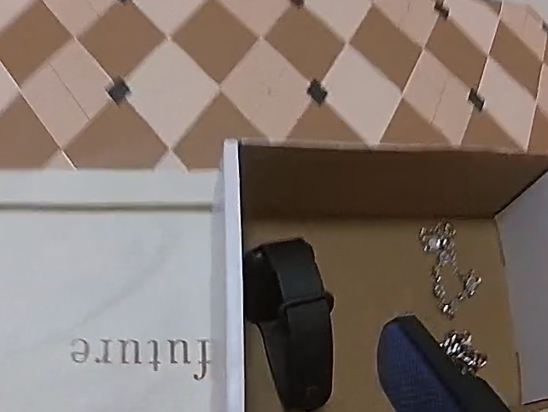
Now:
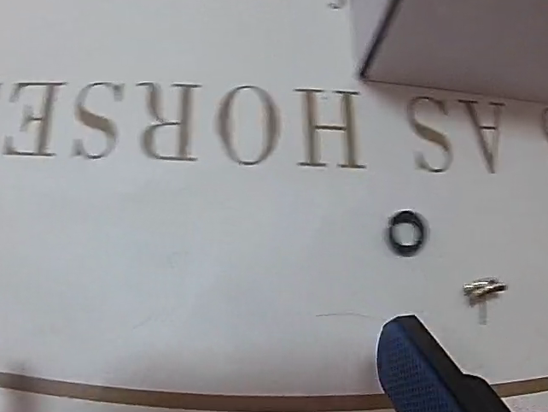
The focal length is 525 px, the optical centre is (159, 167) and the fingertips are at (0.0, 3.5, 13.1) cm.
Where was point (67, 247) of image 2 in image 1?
out of view
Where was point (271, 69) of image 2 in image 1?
out of view
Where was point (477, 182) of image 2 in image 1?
out of view
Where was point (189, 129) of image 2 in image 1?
out of view
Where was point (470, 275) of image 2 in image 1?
out of view
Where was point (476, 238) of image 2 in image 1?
out of view
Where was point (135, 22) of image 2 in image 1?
[38, 396]
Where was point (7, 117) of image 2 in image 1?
out of view
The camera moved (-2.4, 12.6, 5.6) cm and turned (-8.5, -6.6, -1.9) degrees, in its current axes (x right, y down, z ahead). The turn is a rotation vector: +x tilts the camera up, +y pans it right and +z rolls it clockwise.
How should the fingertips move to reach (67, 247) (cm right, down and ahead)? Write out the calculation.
Same point in image 1: out of view, so can't triangulate
Depth ≈ 16.2 cm
Right of the camera = (x - centre x) × depth / focal length = (67 - 159) × 16.2 / 525 = -2.8 cm
Down from the camera = (y - centre y) × depth / focal length = (247 - 167) × 16.2 / 525 = 2.5 cm
Offset = (right, down, depth) - fingertips = (-2.8, 2.5, 16.2) - (0.0, 3.5, 13.1) = (-2.8, -1.0, 3.1) cm
Is that point where the fingertips would close? no
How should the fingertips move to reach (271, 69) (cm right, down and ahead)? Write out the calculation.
Same point in image 1: out of view, so can't triangulate
Depth ≈ 17.8 cm
Right of the camera = (x - centre x) × depth / focal length = (271 - 159) × 17.8 / 525 = 3.8 cm
Down from the camera = (y - centre y) × depth / focal length = (69 - 167) × 17.8 / 525 = -3.3 cm
Offset = (right, down, depth) - fingertips = (3.8, -3.3, 17.8) - (0.0, 3.5, 13.1) = (3.8, -6.8, 4.7) cm
Is that point where the fingertips would close? no
